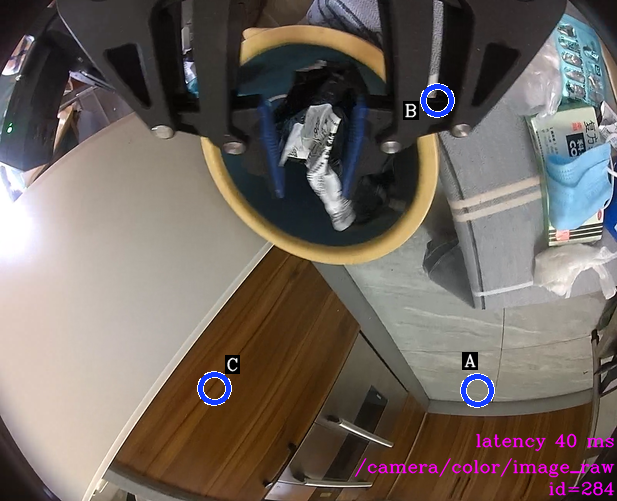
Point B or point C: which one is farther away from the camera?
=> point C
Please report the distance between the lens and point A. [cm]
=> 85.2
